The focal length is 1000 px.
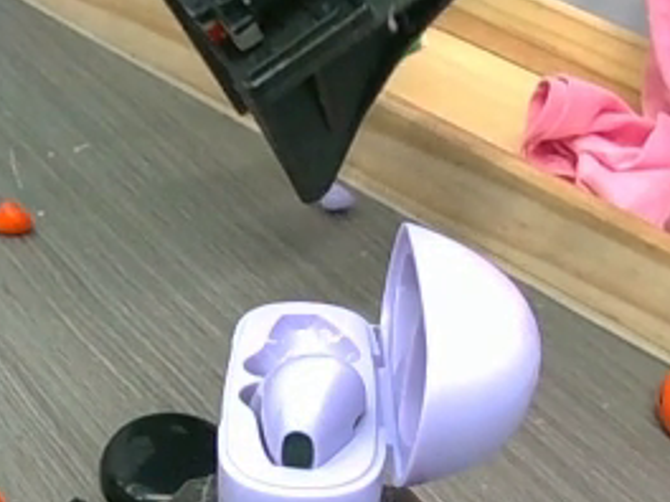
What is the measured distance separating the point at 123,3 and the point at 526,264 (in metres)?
0.290

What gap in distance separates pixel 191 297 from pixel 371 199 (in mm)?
135

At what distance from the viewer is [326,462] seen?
114mm

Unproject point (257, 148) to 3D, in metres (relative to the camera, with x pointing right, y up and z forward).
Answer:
(-0.043, 0.055, 0.560)

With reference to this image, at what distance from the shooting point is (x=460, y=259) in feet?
0.417

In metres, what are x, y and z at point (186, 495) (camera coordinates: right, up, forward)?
(-0.020, -0.034, 0.134)

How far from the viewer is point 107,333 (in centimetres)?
40.7

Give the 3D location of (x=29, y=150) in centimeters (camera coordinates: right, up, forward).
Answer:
(-15.6, 5.0, 51.6)

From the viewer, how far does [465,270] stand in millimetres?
125

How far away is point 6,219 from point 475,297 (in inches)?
14.52

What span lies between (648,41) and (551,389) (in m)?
0.306

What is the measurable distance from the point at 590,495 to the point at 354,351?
0.917 ft

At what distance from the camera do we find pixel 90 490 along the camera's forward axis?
1.105ft

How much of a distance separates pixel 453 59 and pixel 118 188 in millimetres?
289

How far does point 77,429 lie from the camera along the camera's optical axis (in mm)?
360

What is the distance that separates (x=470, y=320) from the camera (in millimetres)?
117

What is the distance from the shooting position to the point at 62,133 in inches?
21.15

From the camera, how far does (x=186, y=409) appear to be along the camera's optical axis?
1.244ft
